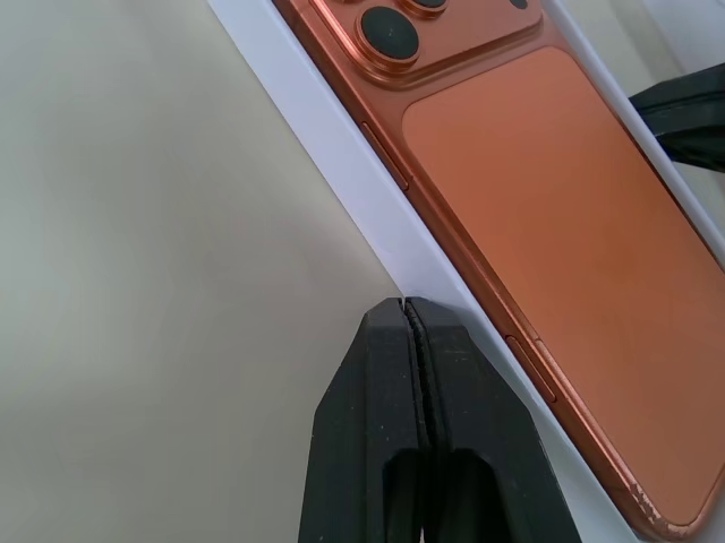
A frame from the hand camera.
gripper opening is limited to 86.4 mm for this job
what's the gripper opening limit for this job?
86.4 mm
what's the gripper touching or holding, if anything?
looks like the edge of the white box or tray
What is the depth value of the white box at column 373, row 215 (centimeters)?
10
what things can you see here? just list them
orange phone or phone picture, white box or tray, dark gripper fingers, pale surface
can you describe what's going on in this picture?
a dark gripper finger is up against the edge of a white box or tray with an orange phone, or a picture of one, on it. another dark finger shows at the right edge. the surface around it is plain and pale.
